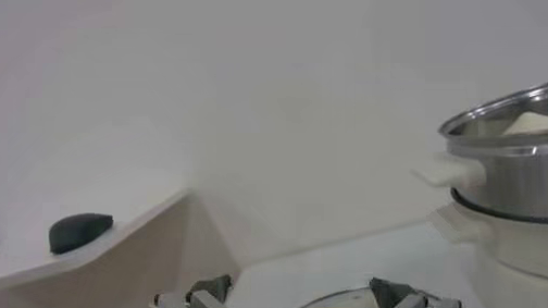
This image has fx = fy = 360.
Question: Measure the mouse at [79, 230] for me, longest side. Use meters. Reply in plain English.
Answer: Tip to tip, the mouse at [79, 230] measures about 0.096 m.

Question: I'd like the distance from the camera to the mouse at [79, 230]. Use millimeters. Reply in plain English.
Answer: The camera is separated from the mouse at [79, 230] by 515 mm.

